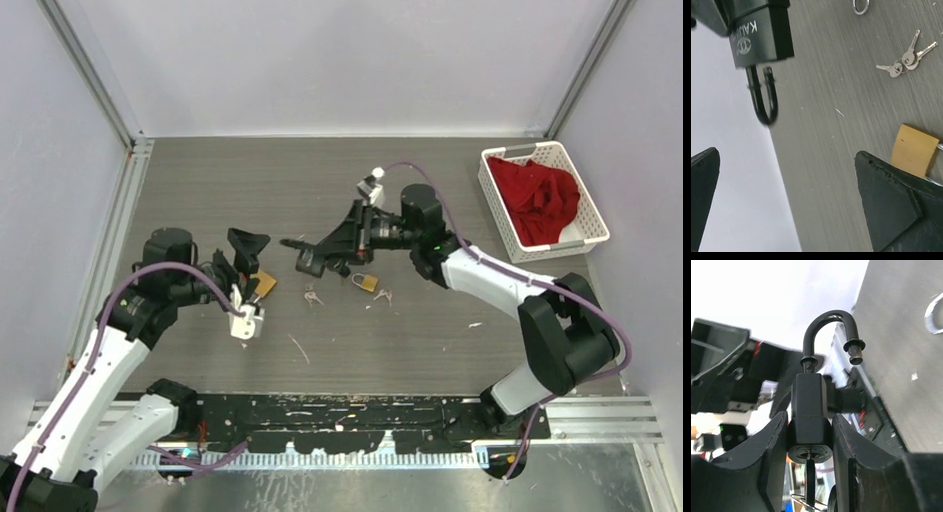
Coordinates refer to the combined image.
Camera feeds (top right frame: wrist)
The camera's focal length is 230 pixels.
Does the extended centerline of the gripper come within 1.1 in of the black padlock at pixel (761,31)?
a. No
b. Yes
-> a
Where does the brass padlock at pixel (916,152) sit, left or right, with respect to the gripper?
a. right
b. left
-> a
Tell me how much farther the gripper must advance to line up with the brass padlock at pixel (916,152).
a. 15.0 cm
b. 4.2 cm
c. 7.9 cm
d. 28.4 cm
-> c
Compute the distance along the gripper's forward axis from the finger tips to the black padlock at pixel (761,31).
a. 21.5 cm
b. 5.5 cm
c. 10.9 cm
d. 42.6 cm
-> b
